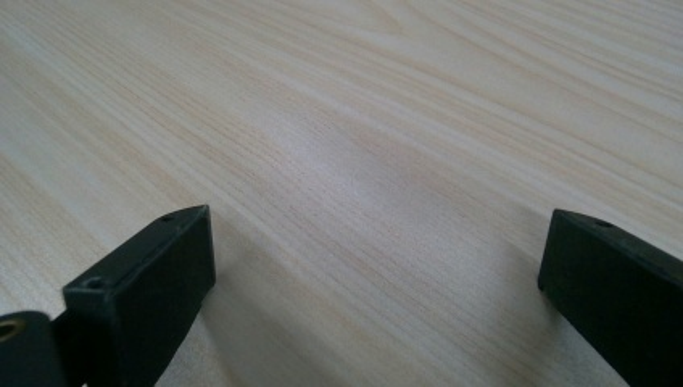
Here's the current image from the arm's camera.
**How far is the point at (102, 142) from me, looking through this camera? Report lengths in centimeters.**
The camera is 12.1 centimeters from the point at (102, 142).

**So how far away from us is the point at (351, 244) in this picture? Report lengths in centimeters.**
10.5 centimeters from the camera.

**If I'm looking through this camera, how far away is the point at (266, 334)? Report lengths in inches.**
I'd say 3.7 inches.

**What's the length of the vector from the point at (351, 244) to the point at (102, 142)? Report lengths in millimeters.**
About 94 millimeters, straight-line.

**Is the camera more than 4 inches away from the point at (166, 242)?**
No.

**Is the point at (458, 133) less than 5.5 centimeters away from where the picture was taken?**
No.

